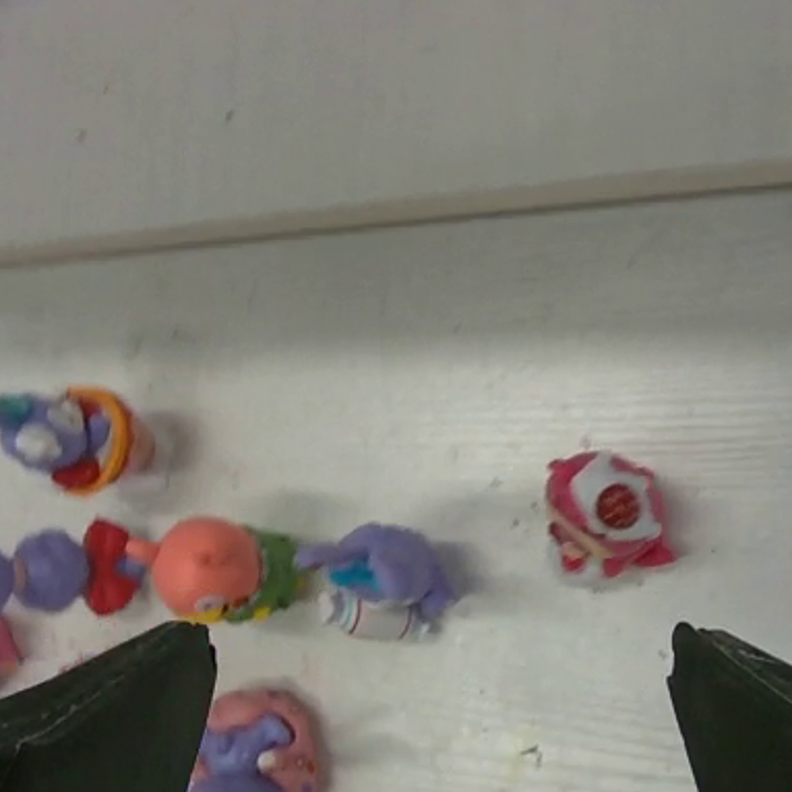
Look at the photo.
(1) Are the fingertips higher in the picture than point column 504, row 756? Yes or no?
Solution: Yes.
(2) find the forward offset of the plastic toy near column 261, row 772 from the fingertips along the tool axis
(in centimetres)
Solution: Still 3.9 cm.
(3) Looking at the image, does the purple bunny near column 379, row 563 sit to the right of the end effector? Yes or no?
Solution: no
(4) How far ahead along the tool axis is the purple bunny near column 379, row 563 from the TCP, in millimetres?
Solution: Roughly 73 mm ahead of the tips.
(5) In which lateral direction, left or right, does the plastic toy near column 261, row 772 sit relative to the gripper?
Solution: The plastic toy near column 261, row 772? left.
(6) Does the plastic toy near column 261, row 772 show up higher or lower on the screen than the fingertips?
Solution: In the photo, the plastic toy near column 261, row 772 appears lower than the fingertips.
